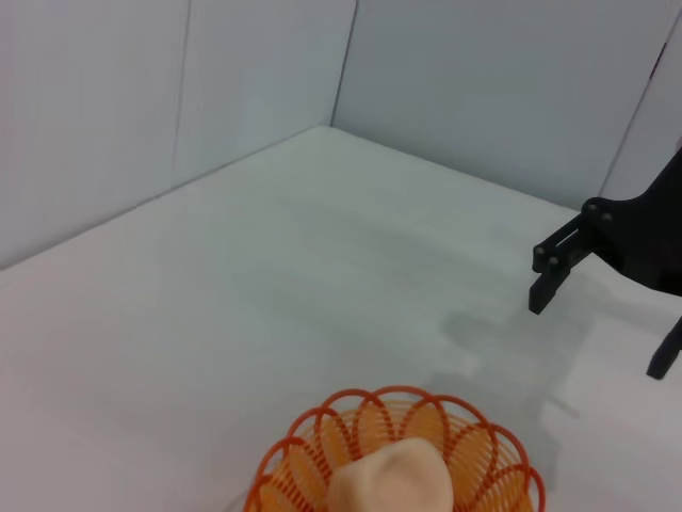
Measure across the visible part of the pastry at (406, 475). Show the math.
True size ~ 5.9 cm
Endpoints: (333, 475), (449, 475)
Size in the image = 449 - 333 = 116 px
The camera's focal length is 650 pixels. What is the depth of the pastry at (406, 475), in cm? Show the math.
Depth = focal length * true size / size in the image = 650 * 5.9 / 116 = 33.1 cm
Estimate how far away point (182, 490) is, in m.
0.343
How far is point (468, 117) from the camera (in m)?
0.882
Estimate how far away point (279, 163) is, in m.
0.766
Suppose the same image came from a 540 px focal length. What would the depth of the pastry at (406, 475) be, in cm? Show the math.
Depth = focal length * true size / size in the image = 540 * 5.9 / 116 = 27.5 cm
